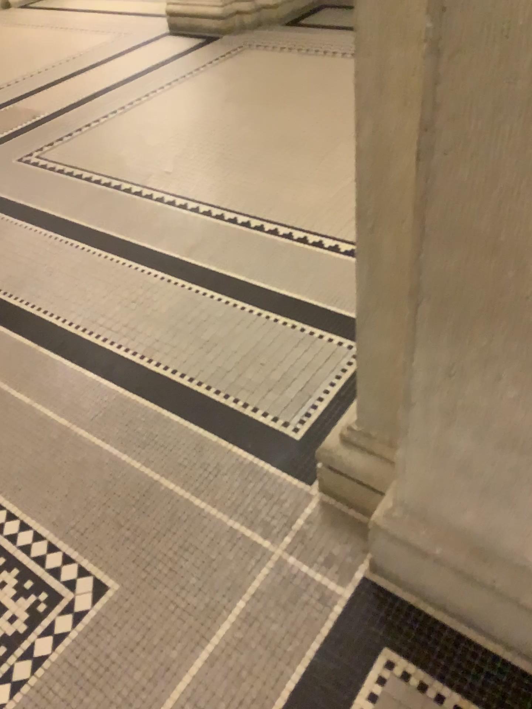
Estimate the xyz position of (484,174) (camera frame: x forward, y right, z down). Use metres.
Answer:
(0.69, 0.26, -0.21)

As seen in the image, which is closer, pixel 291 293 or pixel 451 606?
pixel 451 606

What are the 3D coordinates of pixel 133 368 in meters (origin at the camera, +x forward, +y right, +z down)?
(2.10, -0.48, 0.08)

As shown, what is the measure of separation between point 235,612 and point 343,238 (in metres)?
1.68

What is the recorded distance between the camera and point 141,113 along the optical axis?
4.09m

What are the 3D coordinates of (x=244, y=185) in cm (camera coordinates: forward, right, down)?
(305, -11, -85)

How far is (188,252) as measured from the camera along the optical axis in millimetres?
2650

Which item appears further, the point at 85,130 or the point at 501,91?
the point at 85,130

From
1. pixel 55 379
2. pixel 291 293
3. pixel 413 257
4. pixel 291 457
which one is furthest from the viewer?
pixel 291 293

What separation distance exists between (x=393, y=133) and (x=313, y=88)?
3475 millimetres

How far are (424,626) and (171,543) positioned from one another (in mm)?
664

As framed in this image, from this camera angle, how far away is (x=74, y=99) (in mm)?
4473

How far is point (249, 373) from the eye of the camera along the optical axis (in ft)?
6.59

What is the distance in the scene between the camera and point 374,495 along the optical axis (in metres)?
1.50

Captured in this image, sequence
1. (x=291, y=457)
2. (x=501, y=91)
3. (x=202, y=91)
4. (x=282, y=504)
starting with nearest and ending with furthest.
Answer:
(x=501, y=91), (x=282, y=504), (x=291, y=457), (x=202, y=91)

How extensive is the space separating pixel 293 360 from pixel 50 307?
111 centimetres

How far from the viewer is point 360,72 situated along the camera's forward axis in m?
0.88

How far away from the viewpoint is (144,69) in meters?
4.91

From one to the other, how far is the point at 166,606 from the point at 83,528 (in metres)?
0.35

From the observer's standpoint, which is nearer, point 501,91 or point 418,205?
point 501,91

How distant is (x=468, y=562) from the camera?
1.19 metres

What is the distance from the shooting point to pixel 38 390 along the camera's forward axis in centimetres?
207

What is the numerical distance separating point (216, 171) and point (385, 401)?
7.33 feet
